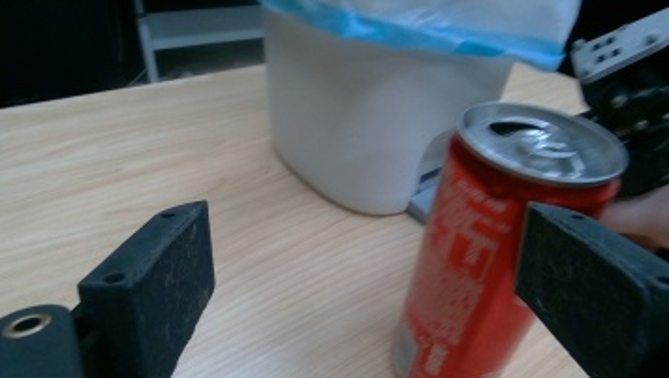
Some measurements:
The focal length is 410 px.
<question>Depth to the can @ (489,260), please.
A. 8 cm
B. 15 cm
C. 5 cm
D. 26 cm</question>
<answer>B.</answer>
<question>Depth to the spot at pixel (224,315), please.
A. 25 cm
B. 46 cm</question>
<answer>A.</answer>
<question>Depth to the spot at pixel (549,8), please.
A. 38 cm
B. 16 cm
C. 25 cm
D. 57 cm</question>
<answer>C.</answer>
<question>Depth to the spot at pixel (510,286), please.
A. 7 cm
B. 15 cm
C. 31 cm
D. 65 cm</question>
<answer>B.</answer>
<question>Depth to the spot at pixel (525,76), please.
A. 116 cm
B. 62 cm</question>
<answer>B.</answer>
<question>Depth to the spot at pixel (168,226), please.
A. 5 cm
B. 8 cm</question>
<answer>B.</answer>
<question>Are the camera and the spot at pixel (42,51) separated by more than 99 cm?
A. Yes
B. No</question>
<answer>A.</answer>
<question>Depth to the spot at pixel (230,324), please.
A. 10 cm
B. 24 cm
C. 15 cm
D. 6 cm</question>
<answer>B.</answer>
